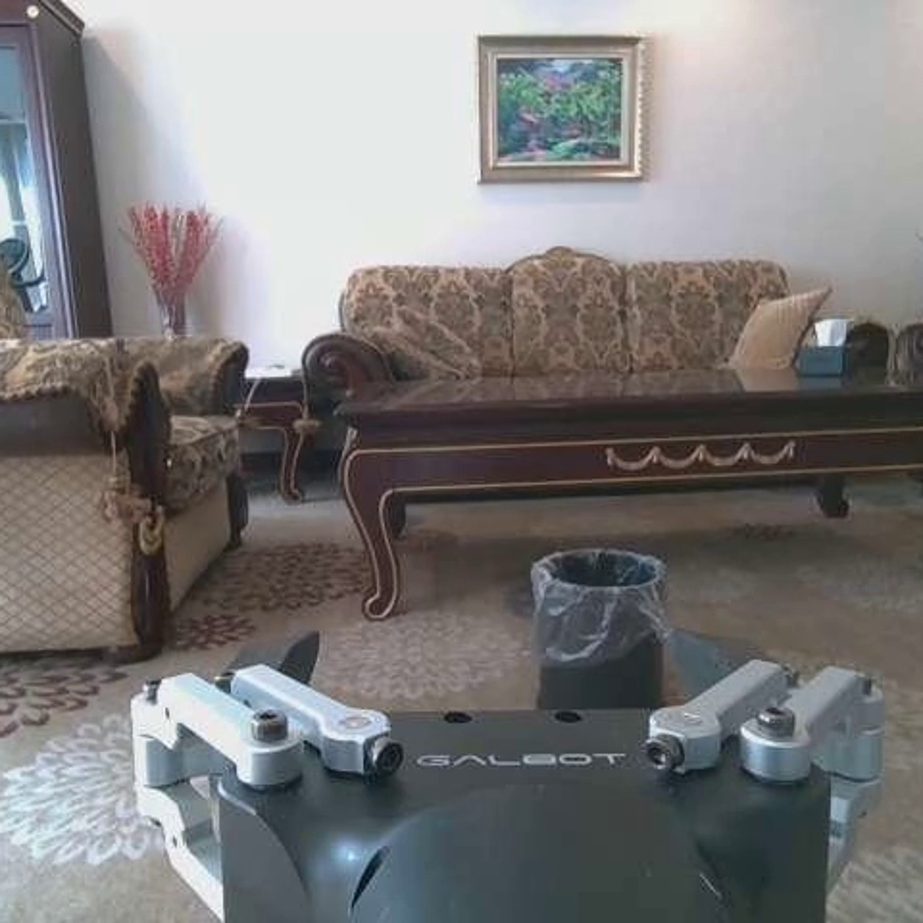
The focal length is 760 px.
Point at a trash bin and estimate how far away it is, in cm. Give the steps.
Location: (600, 629)
Opposite edges: (535, 630), (665, 626)
Apparent size = √((665 − 535)² + (630 − 626)²) = 130 px
Physical size ≈ 21.3 cm
Depth = focal length × physical size / apparent size = 760 × 21.3 / 130 = 124.5 cm
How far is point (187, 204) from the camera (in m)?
3.549
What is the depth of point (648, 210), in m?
3.685
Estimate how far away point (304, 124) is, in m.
3.516
